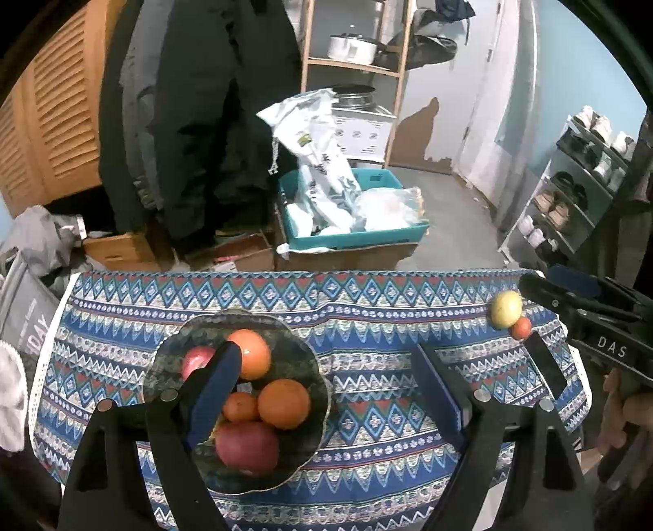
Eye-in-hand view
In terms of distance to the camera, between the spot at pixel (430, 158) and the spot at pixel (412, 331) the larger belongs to the spot at pixel (430, 158).
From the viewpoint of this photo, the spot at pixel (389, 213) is 604 mm away.
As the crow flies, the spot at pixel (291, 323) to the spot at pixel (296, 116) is 407 mm.
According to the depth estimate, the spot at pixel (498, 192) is 1384 mm from the camera.
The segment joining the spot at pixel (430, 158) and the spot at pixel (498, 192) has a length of 568 mm.
